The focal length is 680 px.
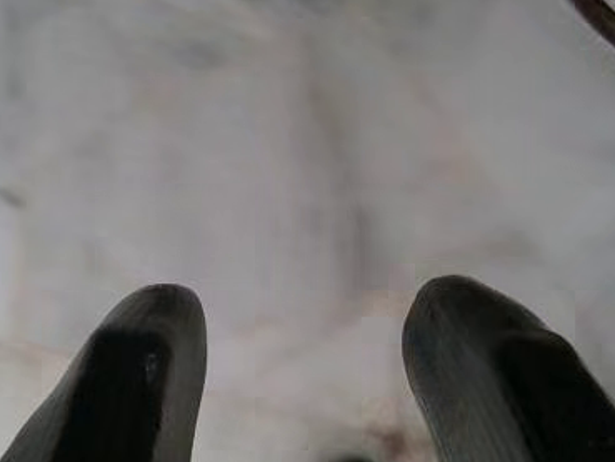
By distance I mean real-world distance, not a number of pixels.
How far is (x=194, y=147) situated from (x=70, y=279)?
0.674ft

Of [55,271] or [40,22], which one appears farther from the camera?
[40,22]

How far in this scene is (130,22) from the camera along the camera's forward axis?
2.695 ft

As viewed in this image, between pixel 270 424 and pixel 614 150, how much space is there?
1.703ft

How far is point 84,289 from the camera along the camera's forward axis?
70.8cm

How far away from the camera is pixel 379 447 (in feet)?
2.105

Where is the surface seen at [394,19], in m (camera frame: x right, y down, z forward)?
(0.103, -0.256, 0.841)

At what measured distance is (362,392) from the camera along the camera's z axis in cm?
65.9

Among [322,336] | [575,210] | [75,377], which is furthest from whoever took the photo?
[575,210]

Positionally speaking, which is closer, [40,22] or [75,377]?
[75,377]

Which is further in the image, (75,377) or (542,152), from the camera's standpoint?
(542,152)

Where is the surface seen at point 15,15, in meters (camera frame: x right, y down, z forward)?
(-0.359, -0.264, 0.817)

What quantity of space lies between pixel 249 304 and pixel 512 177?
0.345 m

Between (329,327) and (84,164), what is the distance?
34.3 centimetres

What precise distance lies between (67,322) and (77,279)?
50 millimetres

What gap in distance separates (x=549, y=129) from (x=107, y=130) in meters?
0.521

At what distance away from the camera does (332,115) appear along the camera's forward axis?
80.4cm

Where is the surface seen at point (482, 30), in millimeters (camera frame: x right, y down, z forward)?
(209, -241, 843)

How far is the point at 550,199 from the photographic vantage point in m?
0.806

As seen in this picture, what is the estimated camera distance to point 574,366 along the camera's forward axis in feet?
0.238

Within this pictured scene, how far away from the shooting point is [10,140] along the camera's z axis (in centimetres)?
78.0

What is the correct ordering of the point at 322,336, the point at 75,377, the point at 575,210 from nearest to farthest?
the point at 75,377
the point at 322,336
the point at 575,210

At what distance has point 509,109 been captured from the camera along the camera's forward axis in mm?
825
